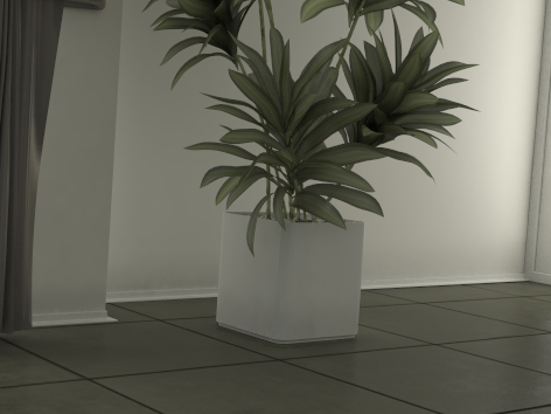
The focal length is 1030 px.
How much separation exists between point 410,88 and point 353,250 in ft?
1.71

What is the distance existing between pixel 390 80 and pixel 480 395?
1025 millimetres

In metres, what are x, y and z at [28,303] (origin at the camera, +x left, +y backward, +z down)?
(0.67, -2.76, 0.26)

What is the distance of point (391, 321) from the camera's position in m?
3.53

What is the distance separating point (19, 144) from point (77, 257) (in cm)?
53

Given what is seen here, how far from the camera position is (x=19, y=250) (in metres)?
2.68

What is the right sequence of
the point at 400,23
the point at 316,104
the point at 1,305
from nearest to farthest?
the point at 1,305 → the point at 316,104 → the point at 400,23

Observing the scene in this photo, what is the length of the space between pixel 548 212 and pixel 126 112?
227 centimetres

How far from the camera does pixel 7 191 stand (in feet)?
8.30

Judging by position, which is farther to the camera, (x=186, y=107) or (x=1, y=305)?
(x=186, y=107)

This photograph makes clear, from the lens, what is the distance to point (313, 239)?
3.02 m

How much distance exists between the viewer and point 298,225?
2.98 m

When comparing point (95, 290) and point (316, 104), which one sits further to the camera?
point (95, 290)

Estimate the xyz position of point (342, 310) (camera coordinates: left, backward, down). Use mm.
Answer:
(-200, -3119, 310)

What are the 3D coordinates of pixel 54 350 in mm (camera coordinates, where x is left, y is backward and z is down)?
(581, -2676, 376)

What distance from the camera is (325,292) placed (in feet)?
10.1

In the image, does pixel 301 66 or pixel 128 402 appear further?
pixel 301 66

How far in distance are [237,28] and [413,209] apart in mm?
1605

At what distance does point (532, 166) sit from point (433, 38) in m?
2.01

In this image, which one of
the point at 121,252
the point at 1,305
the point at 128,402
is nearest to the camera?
the point at 128,402

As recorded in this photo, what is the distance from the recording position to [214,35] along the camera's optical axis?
307 cm

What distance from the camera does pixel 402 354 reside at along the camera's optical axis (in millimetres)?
2970

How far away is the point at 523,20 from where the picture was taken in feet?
15.7
